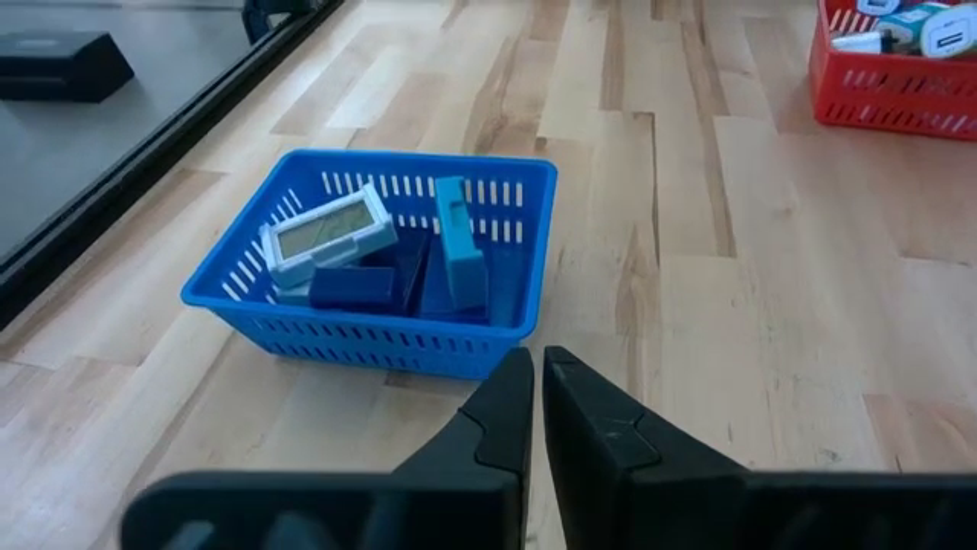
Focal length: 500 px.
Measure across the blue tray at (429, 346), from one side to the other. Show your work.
Actual size ~ 11.6 cm
Opposite edges: (354, 364), (379, 152)
Apparent size = sqrt((379 - 354)**2 + (364 - 152)**2) = 213 px
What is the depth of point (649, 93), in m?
0.407
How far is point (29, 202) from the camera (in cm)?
174.1
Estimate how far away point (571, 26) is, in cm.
50.4
